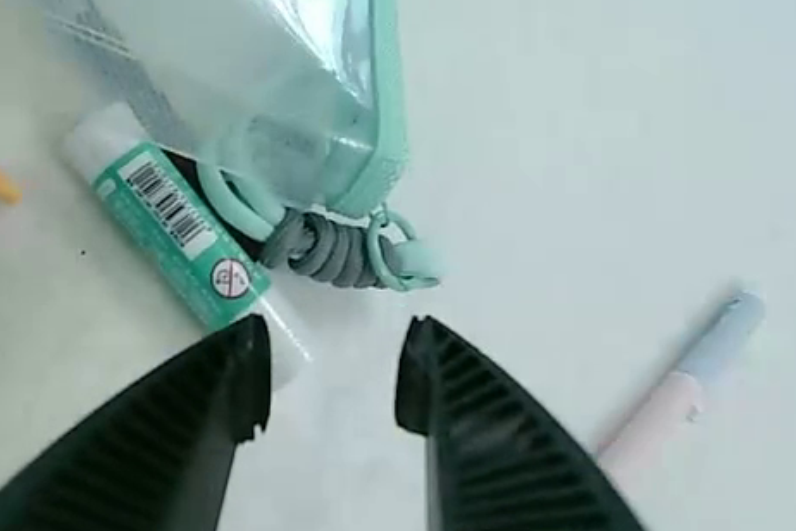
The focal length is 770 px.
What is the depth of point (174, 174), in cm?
19.3
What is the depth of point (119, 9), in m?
0.225
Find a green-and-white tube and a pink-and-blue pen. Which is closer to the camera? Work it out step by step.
Green-and-white tube: pixel (180, 230), depth ≈ 18.8 cm
Pink-and-blue pen: pixel (677, 395), depth ≈ 25.8 cm
Compare the depths: 18.8 < 25.8
Answer: green-and-white tube
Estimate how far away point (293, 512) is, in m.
0.195
